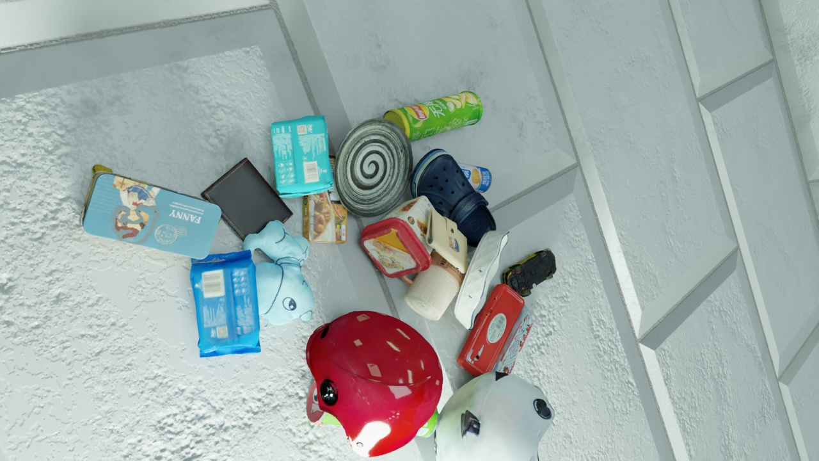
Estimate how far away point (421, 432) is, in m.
0.98
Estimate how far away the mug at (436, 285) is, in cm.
111.2
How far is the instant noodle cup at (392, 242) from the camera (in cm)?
107.2
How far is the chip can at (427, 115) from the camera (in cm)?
115.7
